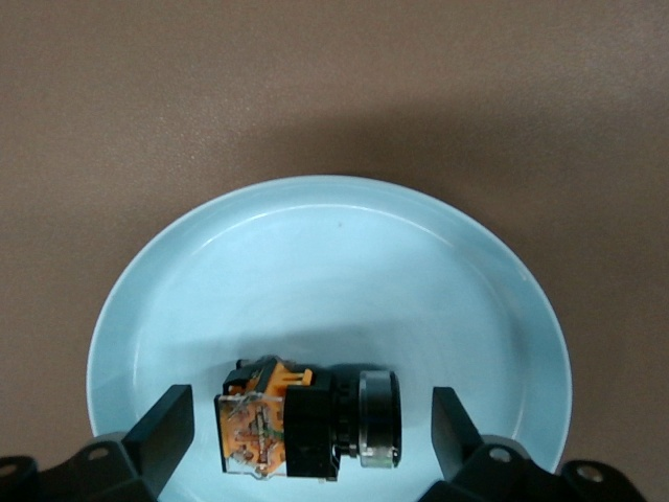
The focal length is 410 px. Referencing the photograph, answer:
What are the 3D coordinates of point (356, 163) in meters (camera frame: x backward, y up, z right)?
(-0.151, 0.034, 0.007)

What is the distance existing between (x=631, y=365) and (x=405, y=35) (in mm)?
161

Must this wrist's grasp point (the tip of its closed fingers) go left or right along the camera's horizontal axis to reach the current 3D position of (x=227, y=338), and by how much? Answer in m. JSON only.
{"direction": "left", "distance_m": 0.035}

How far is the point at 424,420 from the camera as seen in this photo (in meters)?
0.172

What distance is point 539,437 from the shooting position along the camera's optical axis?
0.160m

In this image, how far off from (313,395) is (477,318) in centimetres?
7.0

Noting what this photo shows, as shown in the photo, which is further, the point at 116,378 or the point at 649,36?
the point at 116,378

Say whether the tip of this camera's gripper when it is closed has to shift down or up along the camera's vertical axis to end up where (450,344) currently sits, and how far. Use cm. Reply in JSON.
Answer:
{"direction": "up", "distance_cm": 2.6}

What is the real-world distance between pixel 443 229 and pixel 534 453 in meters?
0.100

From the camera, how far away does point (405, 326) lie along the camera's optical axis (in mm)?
163

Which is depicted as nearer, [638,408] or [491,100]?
[491,100]

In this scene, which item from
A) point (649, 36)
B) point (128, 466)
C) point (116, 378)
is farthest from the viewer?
point (116, 378)

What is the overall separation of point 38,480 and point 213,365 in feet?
0.241

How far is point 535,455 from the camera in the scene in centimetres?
16.1

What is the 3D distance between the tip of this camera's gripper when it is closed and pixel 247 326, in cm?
4.2

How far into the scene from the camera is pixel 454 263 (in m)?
0.152

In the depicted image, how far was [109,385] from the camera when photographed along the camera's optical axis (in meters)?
0.160

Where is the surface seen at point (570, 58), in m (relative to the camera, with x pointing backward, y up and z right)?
(-0.140, 0.069, 0.081)

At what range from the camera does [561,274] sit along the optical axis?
160mm

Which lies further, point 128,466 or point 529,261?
point 529,261

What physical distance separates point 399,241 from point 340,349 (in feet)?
0.169

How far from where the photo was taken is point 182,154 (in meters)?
0.152

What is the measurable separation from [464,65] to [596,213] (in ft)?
0.247

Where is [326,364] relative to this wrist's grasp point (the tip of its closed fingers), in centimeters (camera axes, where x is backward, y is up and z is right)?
(-0.4, 1.7, 0.6)

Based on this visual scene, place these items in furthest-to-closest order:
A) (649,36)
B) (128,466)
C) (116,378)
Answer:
(116,378), (649,36), (128,466)

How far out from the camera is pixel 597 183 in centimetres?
15.1

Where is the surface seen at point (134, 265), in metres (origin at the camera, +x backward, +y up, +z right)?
(-0.142, -0.003, -0.072)
